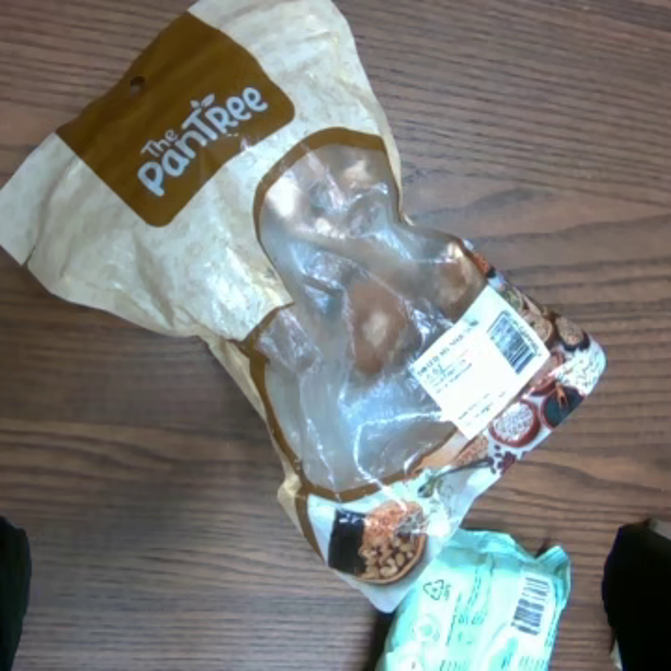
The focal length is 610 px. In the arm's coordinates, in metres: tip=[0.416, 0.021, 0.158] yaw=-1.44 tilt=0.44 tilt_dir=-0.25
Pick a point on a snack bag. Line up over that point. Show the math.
Snack bag: at (194, 213)
Where the gripper would land: (240, 396)
Offset right in the image ≈ -0.018 m
Offset up in the image ≈ 0.068 m
Image right, in the arm's axes = (cos(yaw), sin(yaw)) = (cos(-1.44), sin(-1.44)) = (0.130, -0.991)
Image up, in the arm's axes = (-sin(yaw), cos(yaw)) = (0.991, 0.130)
Move = offset right × image right + offset up × image up = -0.018 × (0.130, -0.991) + 0.068 × (0.991, 0.130) = (0.065, 0.027) m
Goal = tip + move = (0.416, 0.021) + (0.065, 0.027) = (0.481, 0.048) m
Distance to move = √(0.065² + 0.027²) = 0.070 m
Lined up already (within 0.02 m)? 0.070 ≥ 0.02, so no
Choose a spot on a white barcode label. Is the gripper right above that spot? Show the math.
White barcode label: at (478, 366)
Where the gripper would land: (240, 396)
Offset right in the image ≈ 0.088 m
Offset up in the image ≈ 0.017 m
Image right, in the arm's axes = (cos(yaw), sin(yaw)) = (cos(-1.44), sin(-1.44)) = (0.130, -0.991)
Image up, in the arm's axes = (-sin(yaw), cos(yaw)) = (0.991, 0.130)
Move = offset right × image right + offset up × image up = 0.088 × (0.130, -0.991) + 0.017 × (0.991, 0.130) = (0.028, -0.085) m
Goal = tip + move = (0.416, 0.021) + (0.028, -0.085) = (0.444, -0.064) m
Distance to move = √(0.028² + (-0.085)²) = 0.089 m
Lined up (within 0.02 m)? 0.089 ≥ 0.02, so no
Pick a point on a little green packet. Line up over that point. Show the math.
Little green packet: at (485, 602)
Where the gripper would land: (240, 396)
Offset right in the image ≈ 0.104 m
Offset up in the image ≈ -0.087 m
Image right, in the arm's axes = (cos(yaw), sin(yaw)) = (cos(-1.44), sin(-1.44)) = (0.130, -0.991)
Image up, in the arm's axes = (-sin(yaw), cos(yaw)) = (0.991, 0.130)
Move = offset right × image right + offset up × image up = 0.104 × (0.130, -0.991) + (-0.087) × (0.991, 0.130) = (-0.073, -0.114) m
Goal = tip + move = (0.416, 0.021) + (-0.073, -0.114) = (0.343, -0.093) m
Distance to move = √((-0.073)² + (-0.114)²) = 0.135 m
Lined up already (within 0.02 m)? 0.135 ≥ 0.02, so no
